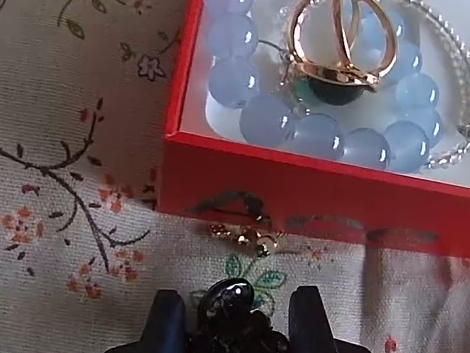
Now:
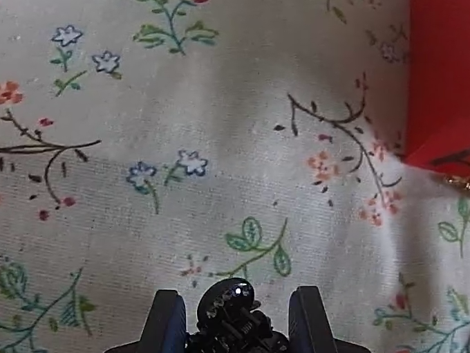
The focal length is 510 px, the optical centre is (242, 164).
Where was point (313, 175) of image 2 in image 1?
[7, 238]
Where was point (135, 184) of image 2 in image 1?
out of view
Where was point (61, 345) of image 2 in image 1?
out of view
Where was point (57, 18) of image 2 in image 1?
out of view
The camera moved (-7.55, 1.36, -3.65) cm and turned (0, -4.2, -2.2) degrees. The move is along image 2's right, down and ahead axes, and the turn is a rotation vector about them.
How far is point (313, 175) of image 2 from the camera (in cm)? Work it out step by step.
Same point in image 1: (7, 238)
Lens distortion: too large to triangulate
Depth ≈ 16.3 cm
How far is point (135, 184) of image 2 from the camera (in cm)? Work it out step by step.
Same point in image 1: out of view, so can't triangulate
Depth ≈ 14.9 cm
